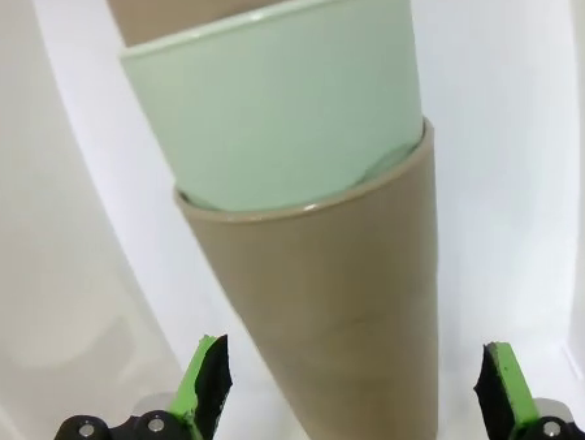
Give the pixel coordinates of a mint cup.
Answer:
(272, 100)

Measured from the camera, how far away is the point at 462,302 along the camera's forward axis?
0.27 metres

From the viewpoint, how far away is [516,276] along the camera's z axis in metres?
0.27

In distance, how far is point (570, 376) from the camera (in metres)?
0.25

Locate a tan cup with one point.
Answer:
(325, 332)

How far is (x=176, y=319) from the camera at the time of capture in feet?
1.02

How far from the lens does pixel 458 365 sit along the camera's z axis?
26.7 centimetres

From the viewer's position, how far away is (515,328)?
0.27m
